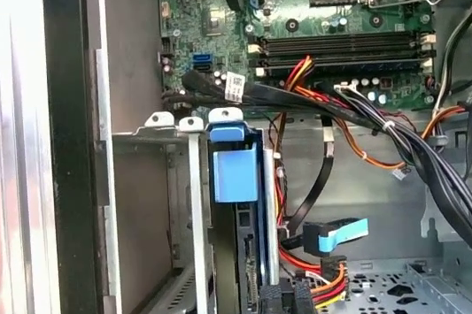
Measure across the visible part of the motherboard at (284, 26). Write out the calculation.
Real span ≈ 24.4 cm
Edges: (161, 26), (432, 26)
Apparent span = 432 - 161 = 271 px
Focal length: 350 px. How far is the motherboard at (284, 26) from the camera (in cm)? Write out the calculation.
Depth = focal length × real span / apparent span = 350 × 24.4 / 271 = 31.5 cm
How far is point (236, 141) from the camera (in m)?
0.184
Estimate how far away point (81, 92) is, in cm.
16.4
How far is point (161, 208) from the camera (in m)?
0.310
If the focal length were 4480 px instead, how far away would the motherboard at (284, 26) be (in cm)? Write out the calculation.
Depth = focal length × real span / apparent span = 4480 × 24.4 / 271 = 403.4 cm
